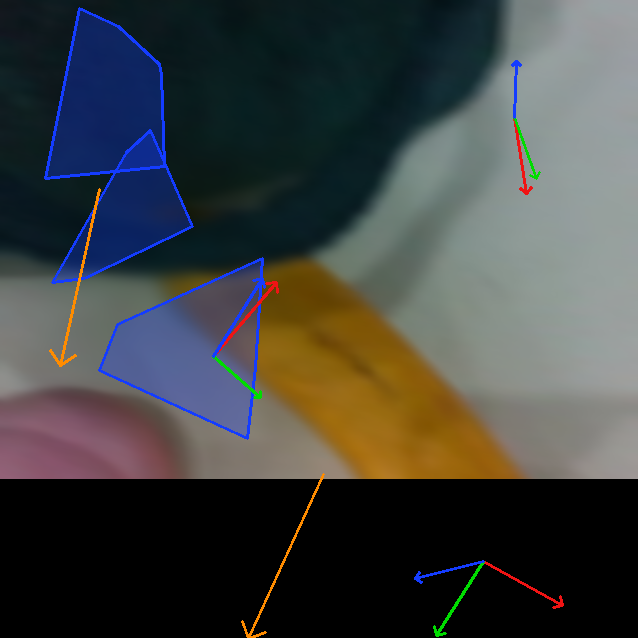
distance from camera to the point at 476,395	0.22 metres
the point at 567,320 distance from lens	0.23 metres
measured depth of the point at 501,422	0.22 metres
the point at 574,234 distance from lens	0.24 metres
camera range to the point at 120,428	0.20 metres
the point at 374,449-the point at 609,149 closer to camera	the point at 374,449
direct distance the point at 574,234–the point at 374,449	0.09 metres
